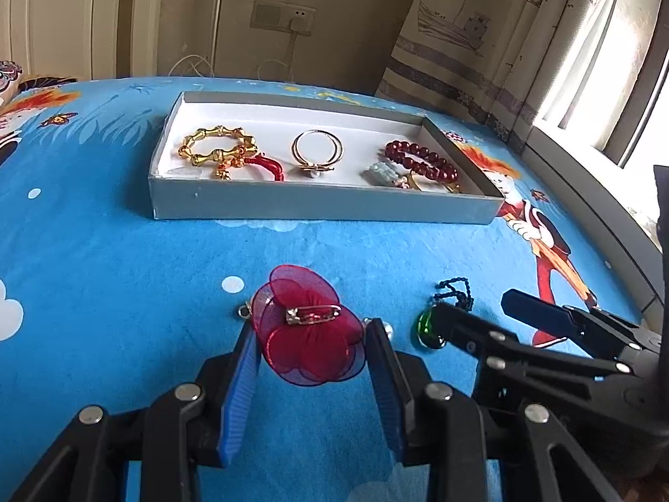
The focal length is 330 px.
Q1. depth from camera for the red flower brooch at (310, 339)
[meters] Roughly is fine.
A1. About 0.12 meters from the camera.

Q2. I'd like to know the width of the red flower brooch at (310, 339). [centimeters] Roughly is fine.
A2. Probably around 5 centimeters.

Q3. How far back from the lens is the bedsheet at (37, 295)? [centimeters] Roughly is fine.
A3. I'd estimate 14 centimeters.

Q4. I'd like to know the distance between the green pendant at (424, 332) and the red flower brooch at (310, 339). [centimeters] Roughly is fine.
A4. It's about 9 centimeters.

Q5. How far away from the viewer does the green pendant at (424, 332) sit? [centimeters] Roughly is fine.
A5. Approximately 18 centimeters.

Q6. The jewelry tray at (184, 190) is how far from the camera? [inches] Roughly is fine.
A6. About 8 inches from the camera.

